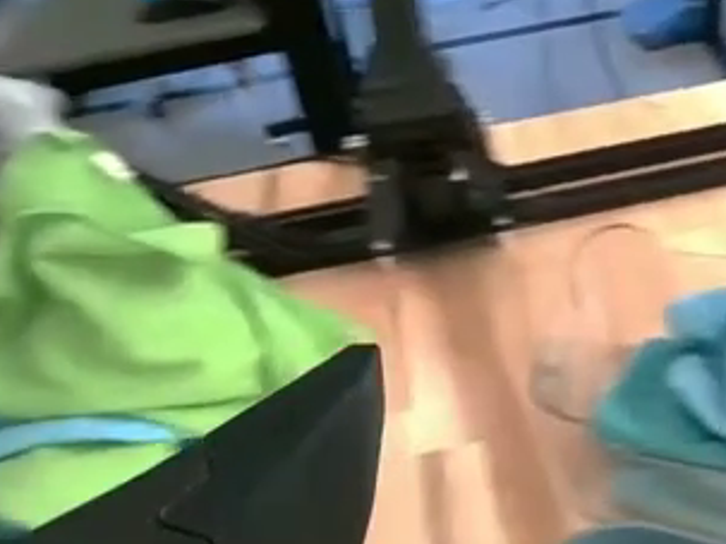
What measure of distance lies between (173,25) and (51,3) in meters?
0.28

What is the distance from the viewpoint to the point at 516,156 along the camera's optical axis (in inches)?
30.84

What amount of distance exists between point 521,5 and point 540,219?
2.72 metres

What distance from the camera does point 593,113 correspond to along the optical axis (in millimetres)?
815

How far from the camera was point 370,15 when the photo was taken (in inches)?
24.00

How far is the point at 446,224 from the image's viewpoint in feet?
2.28

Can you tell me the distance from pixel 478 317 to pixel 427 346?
4.8cm

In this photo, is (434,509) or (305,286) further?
(305,286)

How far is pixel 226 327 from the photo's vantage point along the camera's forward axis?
55.3cm

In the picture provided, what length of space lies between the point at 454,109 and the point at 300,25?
49.4cm

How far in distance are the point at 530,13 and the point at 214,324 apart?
113.65 inches

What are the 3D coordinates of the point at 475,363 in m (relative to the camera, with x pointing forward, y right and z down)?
(0.589, 0.087, 0.069)

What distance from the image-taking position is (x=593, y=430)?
513 millimetres

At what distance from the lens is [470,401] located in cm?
56.2

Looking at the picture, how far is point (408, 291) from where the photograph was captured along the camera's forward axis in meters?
0.67

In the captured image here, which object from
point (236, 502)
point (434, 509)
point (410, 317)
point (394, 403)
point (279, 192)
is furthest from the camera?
point (279, 192)

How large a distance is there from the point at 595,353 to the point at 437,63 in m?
0.26

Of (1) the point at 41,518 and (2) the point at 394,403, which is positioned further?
(2) the point at 394,403

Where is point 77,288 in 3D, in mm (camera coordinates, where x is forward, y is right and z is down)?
(502, -166, 9)

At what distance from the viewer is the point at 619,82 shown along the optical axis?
8.307 feet

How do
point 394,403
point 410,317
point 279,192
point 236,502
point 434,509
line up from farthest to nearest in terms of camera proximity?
point 279,192, point 410,317, point 394,403, point 434,509, point 236,502

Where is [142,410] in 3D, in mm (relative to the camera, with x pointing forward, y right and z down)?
(535, -137, 89)

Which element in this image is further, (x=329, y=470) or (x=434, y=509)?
(x=434, y=509)
